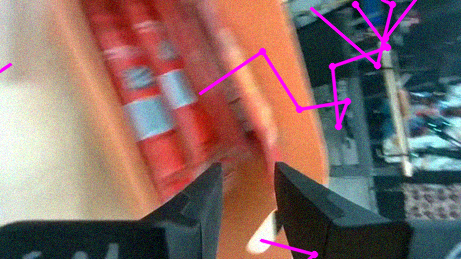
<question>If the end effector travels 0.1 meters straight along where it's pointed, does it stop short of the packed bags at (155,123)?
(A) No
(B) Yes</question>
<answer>A</answer>
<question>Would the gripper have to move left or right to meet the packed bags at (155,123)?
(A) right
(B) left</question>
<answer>B</answer>
